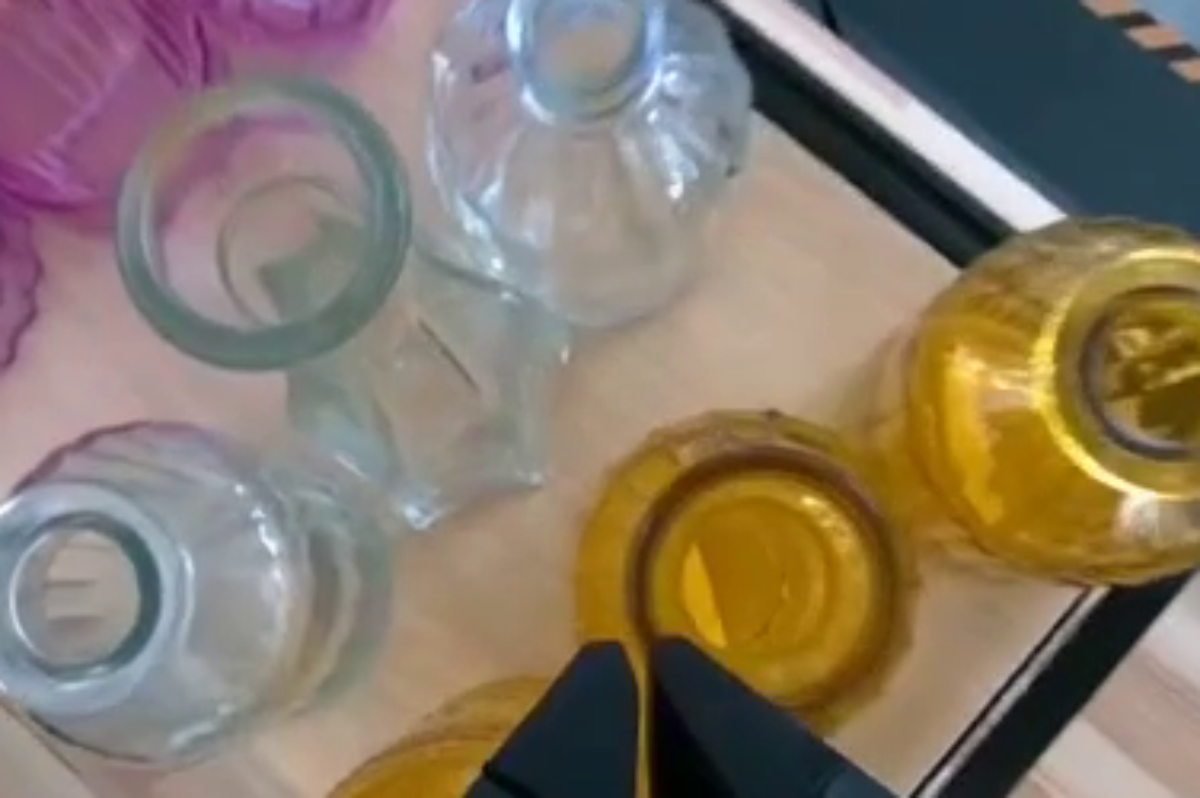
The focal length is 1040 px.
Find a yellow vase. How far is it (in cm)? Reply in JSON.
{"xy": [1080, 406], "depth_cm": 14.8}
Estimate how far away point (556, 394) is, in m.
0.247
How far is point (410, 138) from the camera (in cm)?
25.3
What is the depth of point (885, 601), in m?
0.138
